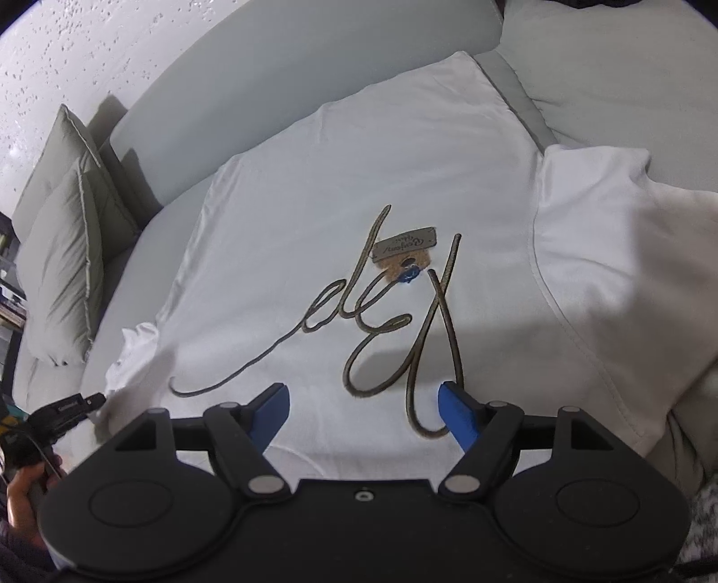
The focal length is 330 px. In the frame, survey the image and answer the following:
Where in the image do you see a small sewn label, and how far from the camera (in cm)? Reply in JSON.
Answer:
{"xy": [405, 244], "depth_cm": 22.6}

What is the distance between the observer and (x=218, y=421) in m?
0.08

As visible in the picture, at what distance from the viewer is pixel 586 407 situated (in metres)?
0.12

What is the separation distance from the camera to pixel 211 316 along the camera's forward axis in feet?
0.97

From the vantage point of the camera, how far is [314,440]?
173 mm

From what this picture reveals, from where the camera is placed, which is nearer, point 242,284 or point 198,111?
point 242,284

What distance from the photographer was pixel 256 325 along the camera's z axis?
25.7 cm

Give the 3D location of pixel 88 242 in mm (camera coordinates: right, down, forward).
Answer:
(-615, -152, 538)

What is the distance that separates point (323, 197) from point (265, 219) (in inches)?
3.04

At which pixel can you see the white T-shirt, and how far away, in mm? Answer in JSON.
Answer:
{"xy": [359, 189], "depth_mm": 291}

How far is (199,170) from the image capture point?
0.59 metres

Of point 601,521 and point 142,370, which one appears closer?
point 601,521

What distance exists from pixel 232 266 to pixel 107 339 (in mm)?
370

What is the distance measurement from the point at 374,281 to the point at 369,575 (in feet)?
0.63

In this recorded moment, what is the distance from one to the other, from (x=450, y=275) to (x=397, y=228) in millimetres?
67

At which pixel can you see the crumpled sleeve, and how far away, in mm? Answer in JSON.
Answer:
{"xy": [134, 354], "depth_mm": 334}

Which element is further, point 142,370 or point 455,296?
point 142,370

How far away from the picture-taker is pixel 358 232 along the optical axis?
0.848ft

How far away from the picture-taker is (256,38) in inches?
15.46

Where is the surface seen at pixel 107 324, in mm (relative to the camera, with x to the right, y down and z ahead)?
(-507, 27, 508)
